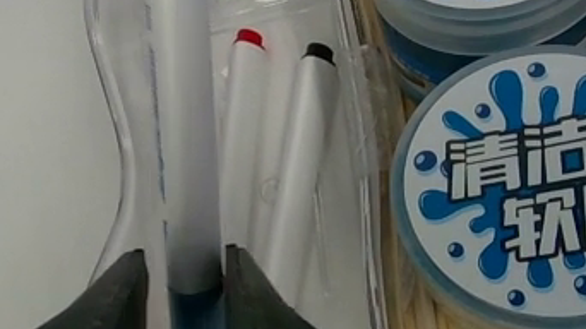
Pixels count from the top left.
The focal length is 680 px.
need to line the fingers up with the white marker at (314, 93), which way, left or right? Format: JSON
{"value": "right"}
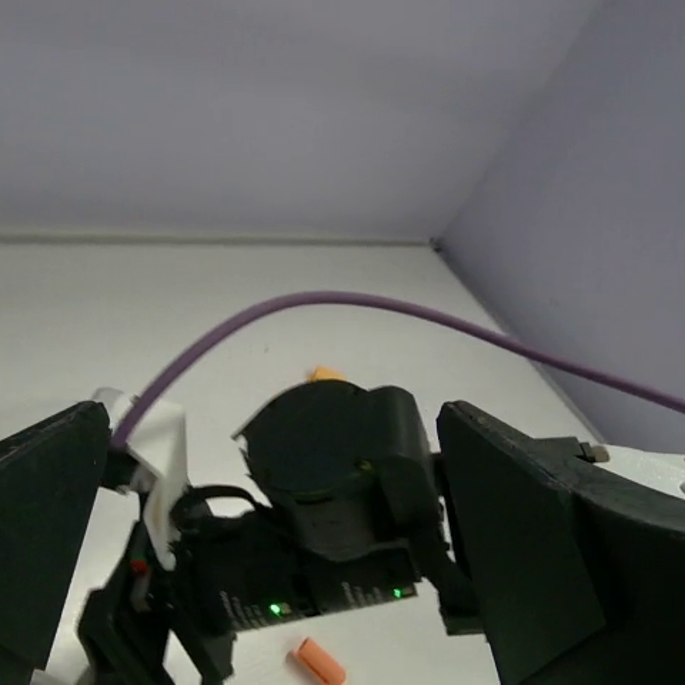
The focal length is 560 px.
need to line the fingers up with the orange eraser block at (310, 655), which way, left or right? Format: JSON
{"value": "right"}
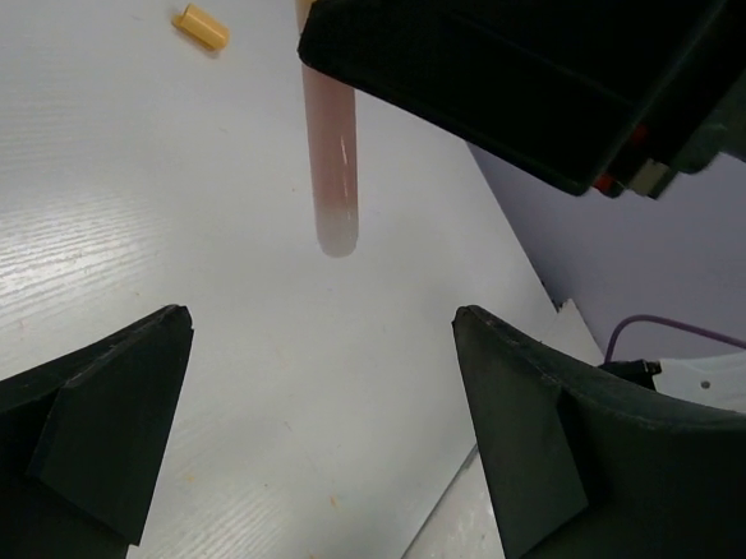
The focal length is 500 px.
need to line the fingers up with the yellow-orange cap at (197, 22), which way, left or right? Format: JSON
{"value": "left"}
